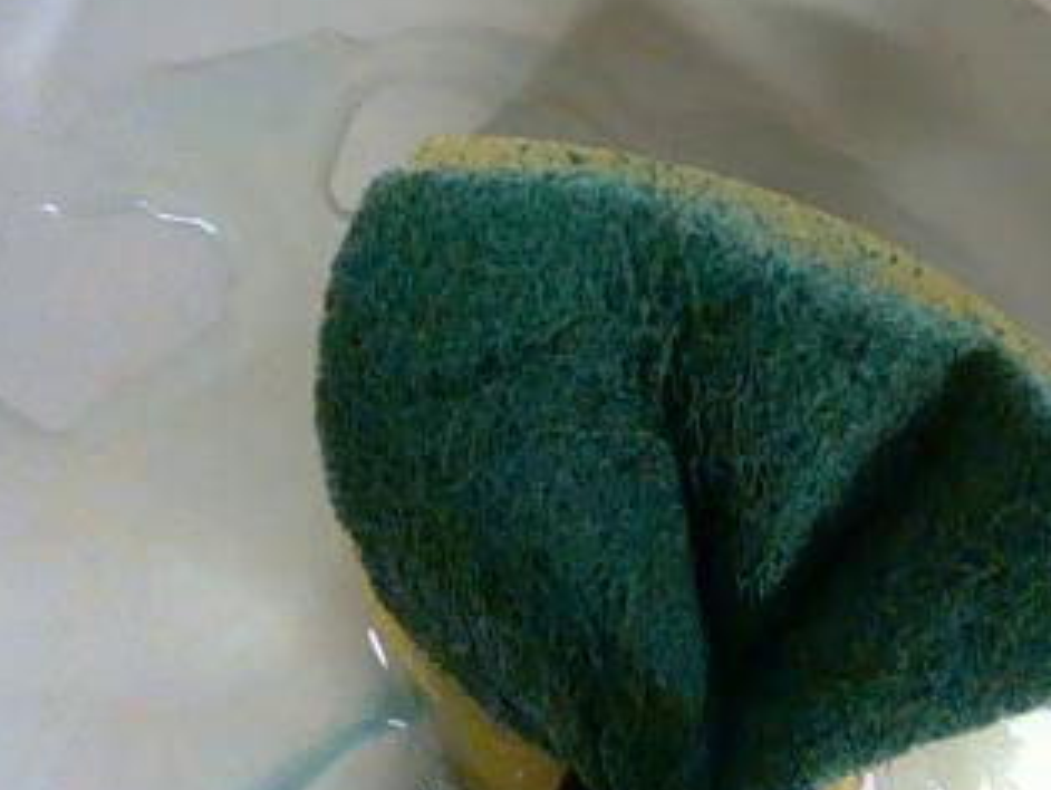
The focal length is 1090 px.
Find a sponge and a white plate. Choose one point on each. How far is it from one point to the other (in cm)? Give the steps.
Sponge: pixel (768, 527), depth ≈ 7.6 cm
White plate: pixel (38, 61), depth ≈ 9.0 cm
Gap in the image plane ≈ 7.1 cm
Depth gap = 9.0 − 7.6 = 1.4 cm
Distance = √(gap in the image plane² + depth gap²) = √(7.1² + 1.4²) = 7.2 cm
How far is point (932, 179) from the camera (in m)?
0.117
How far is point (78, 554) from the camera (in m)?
0.093
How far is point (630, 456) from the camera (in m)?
0.074
